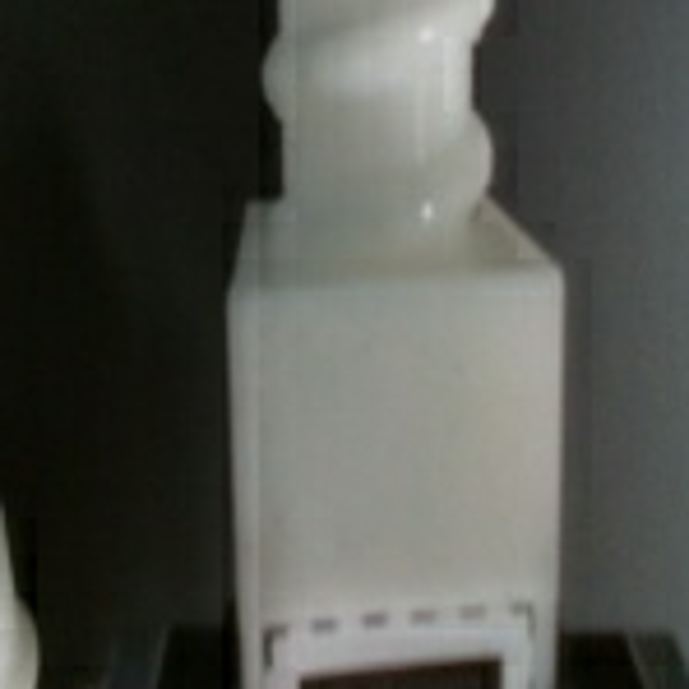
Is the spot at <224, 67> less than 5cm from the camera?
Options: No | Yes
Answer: No
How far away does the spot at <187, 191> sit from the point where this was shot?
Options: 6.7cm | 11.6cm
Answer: 11.6cm
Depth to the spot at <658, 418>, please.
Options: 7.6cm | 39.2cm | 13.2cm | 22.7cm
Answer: 13.2cm
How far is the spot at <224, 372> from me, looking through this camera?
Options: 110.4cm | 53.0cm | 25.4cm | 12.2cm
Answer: 12.2cm
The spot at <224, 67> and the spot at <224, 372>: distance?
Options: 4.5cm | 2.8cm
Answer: 2.8cm
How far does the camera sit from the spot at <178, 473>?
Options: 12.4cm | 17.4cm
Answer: 12.4cm
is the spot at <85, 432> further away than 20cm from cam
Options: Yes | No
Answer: No
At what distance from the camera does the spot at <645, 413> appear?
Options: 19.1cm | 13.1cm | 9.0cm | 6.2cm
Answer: 13.1cm
